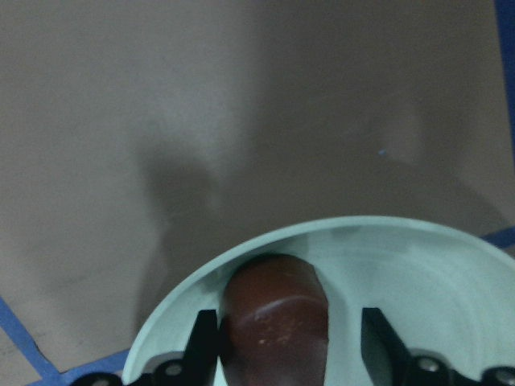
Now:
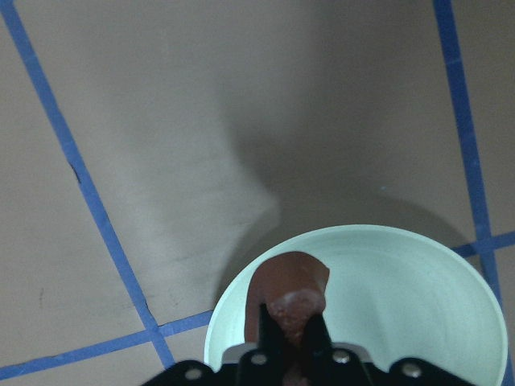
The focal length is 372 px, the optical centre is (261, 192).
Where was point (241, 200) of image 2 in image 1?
[156, 186]
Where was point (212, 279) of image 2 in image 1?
[129, 305]
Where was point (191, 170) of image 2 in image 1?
[67, 142]
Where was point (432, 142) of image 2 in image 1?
[460, 73]
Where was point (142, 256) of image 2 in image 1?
[13, 280]
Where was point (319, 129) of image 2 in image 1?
[273, 59]
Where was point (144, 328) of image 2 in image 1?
[39, 377]
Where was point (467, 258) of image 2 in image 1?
[506, 249]
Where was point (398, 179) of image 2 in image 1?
[406, 137]
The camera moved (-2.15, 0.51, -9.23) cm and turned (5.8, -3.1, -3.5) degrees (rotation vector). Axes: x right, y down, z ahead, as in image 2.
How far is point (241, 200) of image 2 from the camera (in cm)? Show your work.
In image 1: (156, 186)
Lens distortion: small
Corrected for the turn = (156, 186) rotated by (-5.8, 3.1, 3.5) degrees = (177, 218)
Shift in x = 177 − 241 = -64 px
Pixels from centre = 177 − 261 = -84 px
Depth = (focal length × move right − pixels from centre × move ahead) ÷ shift = (372 × (-2.15) − (-84) × (-9.23)) ÷ (-64) = (-799.8 − 775.32) ÷ (-64) = -1575.12 ÷ (-64) = 24.6 cm
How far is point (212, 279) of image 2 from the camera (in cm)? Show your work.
In image 1: (129, 305)
Lens distortion: small
Corrected for the turn = (129, 305) rotated by (-5.8, 3.1, 3.5) degrees = (139, 337)
Shift in x = 139 − 212 = -73 px
Pixels from centre = 139 − 261 = -122 px
Depth = (focal length × move right − pixels from centre × move ahead) ÷ shift = (372 × (-2.15) − (-122) × (-9.23)) ÷ (-73) = (-799.8 − 1126.06) ÷ (-73) = -1925.86 ÷ (-73) = 26.4 cm
